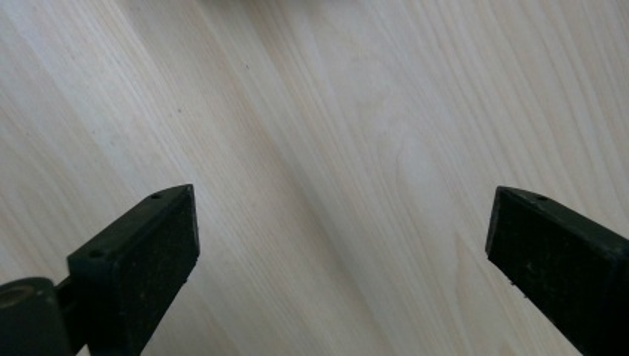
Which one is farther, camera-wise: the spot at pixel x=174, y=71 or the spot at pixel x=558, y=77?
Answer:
the spot at pixel x=558, y=77
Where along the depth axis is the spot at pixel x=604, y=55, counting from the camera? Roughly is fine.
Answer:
20 centimeters
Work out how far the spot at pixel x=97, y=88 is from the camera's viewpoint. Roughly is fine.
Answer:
16 centimeters
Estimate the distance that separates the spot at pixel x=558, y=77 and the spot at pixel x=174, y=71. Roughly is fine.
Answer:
23 centimeters
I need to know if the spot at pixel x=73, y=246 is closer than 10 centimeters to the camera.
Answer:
no
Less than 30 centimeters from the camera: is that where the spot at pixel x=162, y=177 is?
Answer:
yes
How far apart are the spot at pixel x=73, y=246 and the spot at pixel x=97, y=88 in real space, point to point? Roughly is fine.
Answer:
9 centimeters
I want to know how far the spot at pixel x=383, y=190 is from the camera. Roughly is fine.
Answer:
19 centimeters
